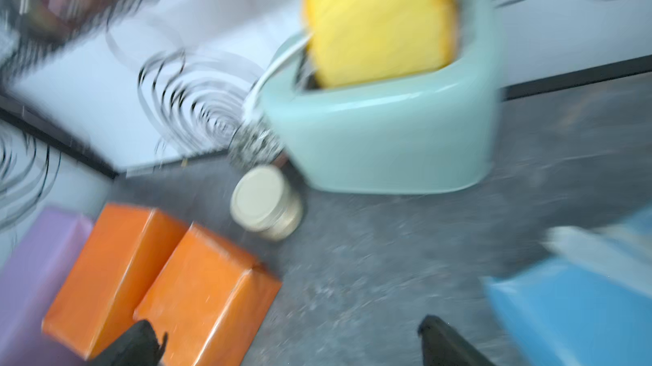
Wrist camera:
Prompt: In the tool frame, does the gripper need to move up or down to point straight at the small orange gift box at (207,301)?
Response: Down.

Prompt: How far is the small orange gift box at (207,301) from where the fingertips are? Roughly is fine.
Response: About 25 centimeters.

